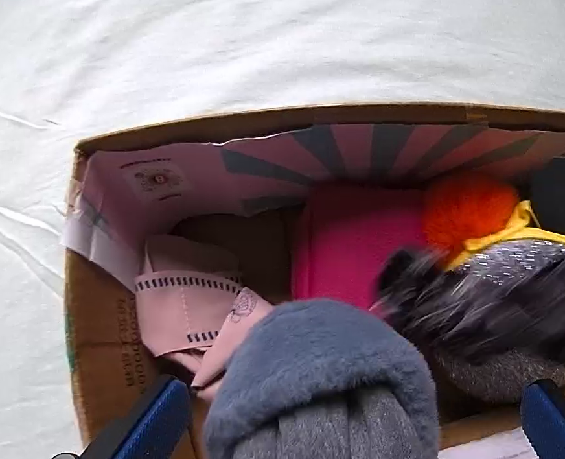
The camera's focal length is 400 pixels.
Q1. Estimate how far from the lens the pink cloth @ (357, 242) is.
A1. Approximately 18.7 cm.

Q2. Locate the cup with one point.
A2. No cup in view, so I can't say.

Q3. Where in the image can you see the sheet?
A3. (292, 12)

